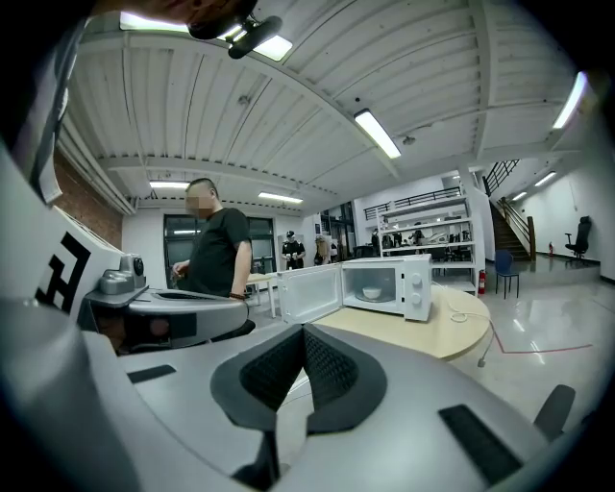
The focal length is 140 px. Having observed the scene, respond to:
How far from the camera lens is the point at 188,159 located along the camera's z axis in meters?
1.87

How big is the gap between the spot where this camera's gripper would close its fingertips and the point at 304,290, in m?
0.56

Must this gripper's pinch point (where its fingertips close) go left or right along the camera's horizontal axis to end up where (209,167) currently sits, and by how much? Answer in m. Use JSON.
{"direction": "left", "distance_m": 1.703}

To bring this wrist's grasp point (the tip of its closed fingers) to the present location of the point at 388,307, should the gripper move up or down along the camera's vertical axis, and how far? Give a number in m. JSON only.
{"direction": "down", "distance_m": 0.195}

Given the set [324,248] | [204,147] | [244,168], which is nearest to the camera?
[204,147]

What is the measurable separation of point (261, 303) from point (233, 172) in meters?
2.99

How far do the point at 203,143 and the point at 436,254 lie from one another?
5118mm

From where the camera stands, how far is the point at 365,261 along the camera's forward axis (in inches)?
26.59

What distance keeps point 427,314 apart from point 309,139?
8.737 ft

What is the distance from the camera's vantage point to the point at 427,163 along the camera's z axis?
2.50m

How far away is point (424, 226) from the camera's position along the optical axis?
8.036ft

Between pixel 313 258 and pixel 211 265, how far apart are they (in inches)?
210.83

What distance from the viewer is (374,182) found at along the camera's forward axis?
11.774ft

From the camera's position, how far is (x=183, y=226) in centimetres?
350.2

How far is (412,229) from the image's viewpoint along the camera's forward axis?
2684mm

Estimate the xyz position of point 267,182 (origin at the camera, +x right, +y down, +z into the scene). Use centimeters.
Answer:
(-79.0, -153.5, 289.5)

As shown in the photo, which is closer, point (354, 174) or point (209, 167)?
point (209, 167)

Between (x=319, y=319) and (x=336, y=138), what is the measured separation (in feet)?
8.69

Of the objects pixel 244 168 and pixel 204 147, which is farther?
pixel 244 168

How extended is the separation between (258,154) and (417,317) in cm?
296.2

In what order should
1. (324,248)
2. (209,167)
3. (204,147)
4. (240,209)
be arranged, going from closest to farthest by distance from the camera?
(204,147), (209,167), (240,209), (324,248)

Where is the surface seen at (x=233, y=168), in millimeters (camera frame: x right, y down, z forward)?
(-1358, -1638, 2417)

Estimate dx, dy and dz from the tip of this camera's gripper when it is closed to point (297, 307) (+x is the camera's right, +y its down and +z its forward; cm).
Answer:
(-2.4, 19.0, 51.7)

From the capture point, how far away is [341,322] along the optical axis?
2.050 ft

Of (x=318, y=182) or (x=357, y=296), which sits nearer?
(x=357, y=296)

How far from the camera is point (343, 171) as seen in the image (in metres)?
3.08

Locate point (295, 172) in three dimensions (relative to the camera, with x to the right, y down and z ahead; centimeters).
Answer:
(-19.8, -181.0, 300.0)
